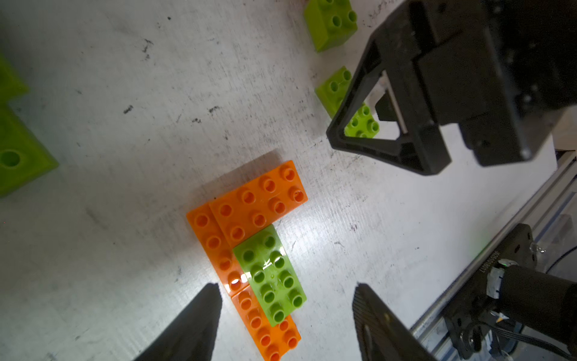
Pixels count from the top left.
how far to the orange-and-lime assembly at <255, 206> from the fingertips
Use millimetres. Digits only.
56
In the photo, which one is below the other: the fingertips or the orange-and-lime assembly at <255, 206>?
the fingertips
